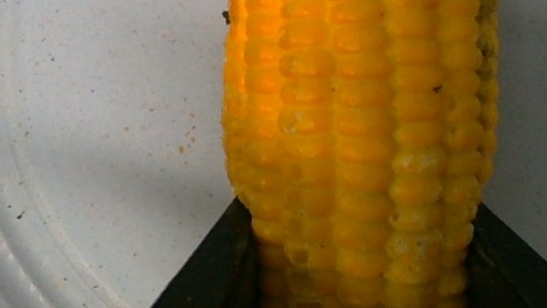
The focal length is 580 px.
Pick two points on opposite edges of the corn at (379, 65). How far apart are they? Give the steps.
Physical span ≈ 4.0 cm
Edge pixels: (225, 65), (495, 65)
Span in the image = 495 - 225 = 270 px
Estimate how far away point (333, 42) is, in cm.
7.7
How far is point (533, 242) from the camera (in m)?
0.121
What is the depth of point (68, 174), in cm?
13.0
